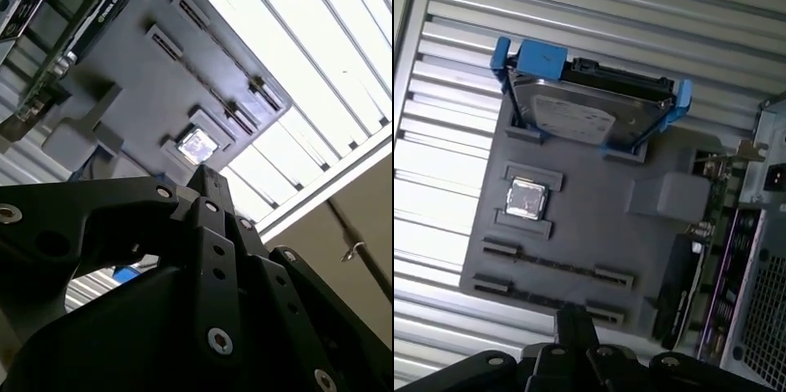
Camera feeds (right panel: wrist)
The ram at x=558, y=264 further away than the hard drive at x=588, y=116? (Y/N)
Y
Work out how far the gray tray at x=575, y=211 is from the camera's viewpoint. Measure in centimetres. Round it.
37 centimetres
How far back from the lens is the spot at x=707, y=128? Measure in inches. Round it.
15 inches
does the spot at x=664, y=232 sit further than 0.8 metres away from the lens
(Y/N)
N
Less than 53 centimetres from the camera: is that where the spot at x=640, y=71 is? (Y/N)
Y
